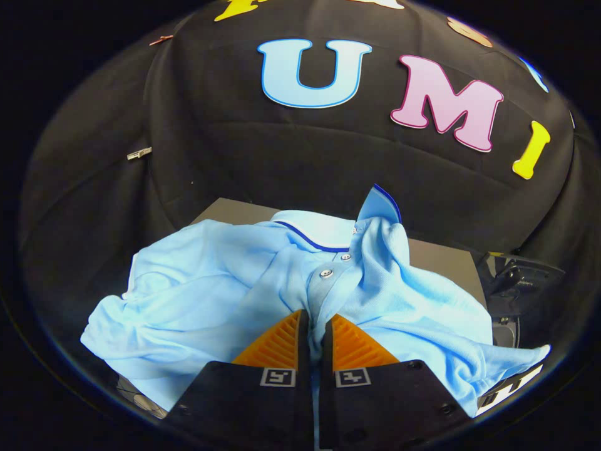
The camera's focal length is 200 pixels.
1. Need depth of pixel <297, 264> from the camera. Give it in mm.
177 millimetres
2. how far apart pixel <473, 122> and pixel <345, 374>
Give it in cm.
81.9 centimetres
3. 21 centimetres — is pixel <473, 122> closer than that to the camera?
no
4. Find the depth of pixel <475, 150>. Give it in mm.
478 millimetres
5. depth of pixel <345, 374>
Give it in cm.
5.7 centimetres
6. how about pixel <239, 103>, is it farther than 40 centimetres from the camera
yes
